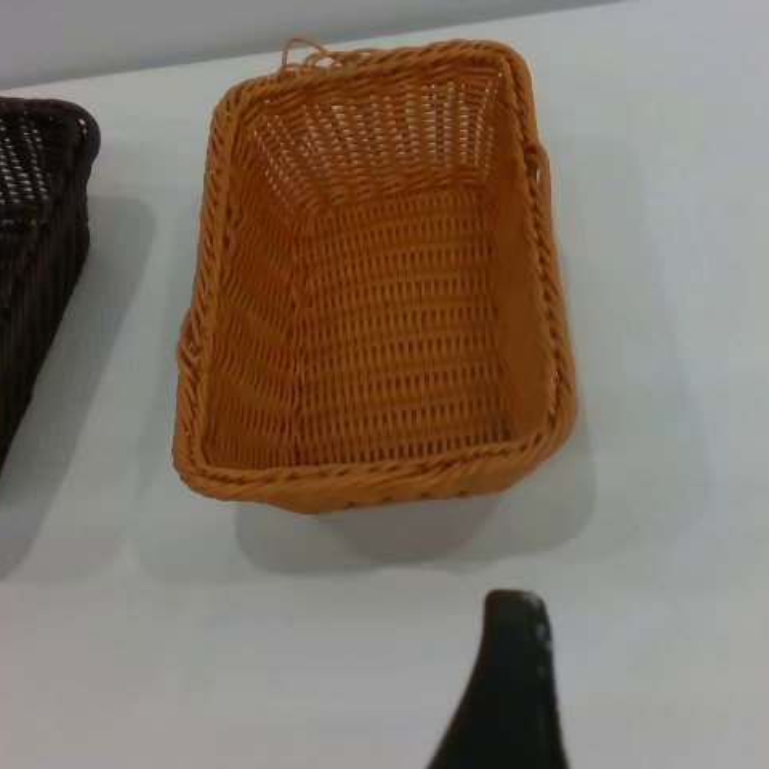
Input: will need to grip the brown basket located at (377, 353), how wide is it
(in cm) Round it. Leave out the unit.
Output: 20
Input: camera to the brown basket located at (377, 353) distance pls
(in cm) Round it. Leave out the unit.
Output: 58
